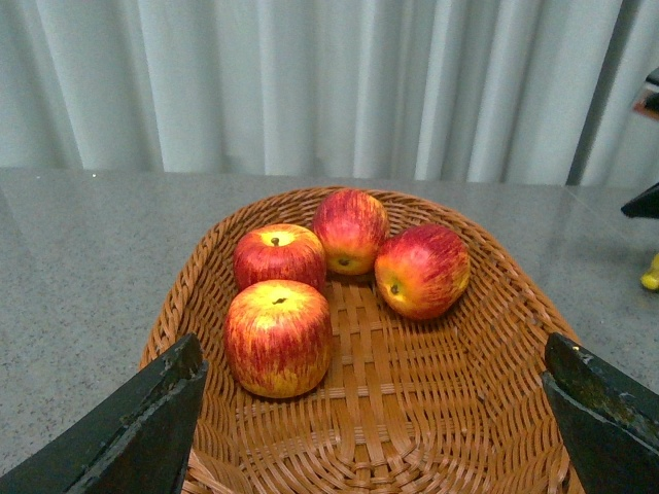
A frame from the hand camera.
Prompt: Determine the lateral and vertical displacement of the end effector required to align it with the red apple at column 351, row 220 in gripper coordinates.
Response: right 0.010 m; down 0.078 m

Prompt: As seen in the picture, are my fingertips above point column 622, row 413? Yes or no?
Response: yes

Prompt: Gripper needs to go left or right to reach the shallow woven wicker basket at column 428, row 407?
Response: right

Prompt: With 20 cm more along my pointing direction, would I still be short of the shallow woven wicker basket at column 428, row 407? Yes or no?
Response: no

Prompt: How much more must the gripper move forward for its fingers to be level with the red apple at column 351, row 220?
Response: 0.232 m

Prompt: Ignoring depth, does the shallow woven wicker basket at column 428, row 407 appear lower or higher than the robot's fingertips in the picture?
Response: lower

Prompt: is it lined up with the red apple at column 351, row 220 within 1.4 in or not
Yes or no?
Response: no

